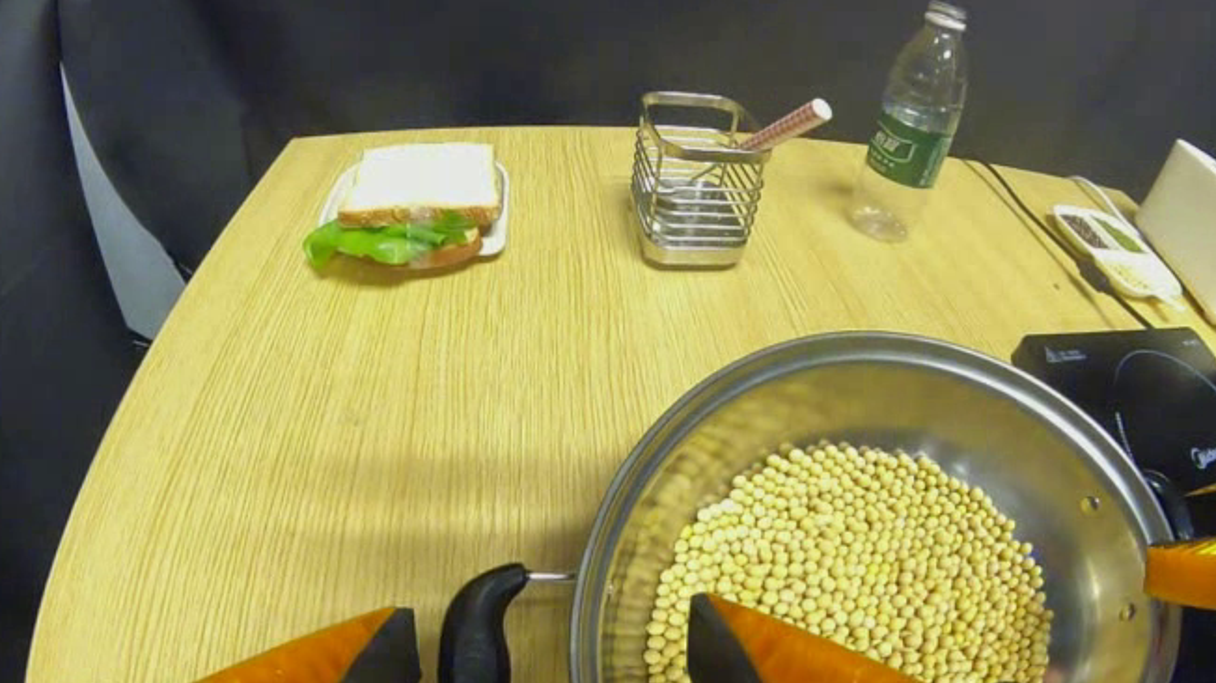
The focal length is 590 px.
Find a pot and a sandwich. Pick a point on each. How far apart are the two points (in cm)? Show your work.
Pot: pixel (899, 392), depth ≈ 21.2 cm
Sandwich: pixel (418, 206), depth ≈ 31.6 cm
Gap in the image plane ≈ 24.2 cm
Depth gap = 31.6 - 21.2 = 10.4 cm
Total distance = √(gap in the image plane² + depth gap²) = √(24.2² + 10.4²) = 26.3 cm
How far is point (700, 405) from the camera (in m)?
0.188
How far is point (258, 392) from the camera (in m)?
0.268
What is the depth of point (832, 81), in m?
0.491
